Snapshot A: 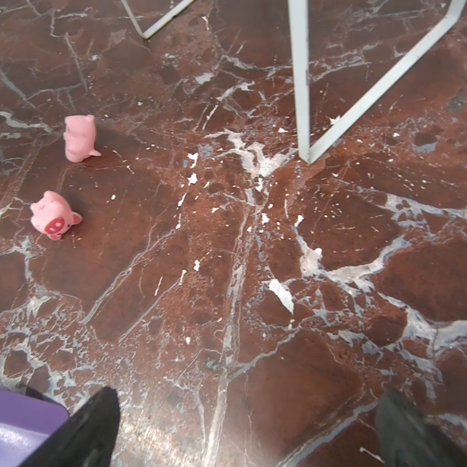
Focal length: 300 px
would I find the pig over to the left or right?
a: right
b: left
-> b
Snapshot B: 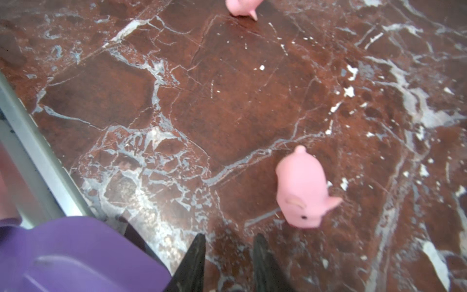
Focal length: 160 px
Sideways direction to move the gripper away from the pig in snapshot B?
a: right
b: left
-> b
